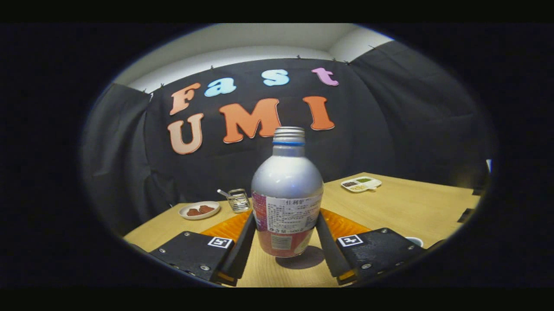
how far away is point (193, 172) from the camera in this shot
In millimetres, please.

Roughly 860mm from the viewpoint.

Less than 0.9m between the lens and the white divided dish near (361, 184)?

Yes.

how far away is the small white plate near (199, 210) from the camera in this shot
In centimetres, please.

Estimated at 60.2cm.

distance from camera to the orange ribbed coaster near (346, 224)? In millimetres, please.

The depth is 99mm.

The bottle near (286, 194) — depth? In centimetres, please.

10.3cm or so.

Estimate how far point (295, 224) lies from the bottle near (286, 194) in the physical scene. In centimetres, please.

It comes to 3.5cm.

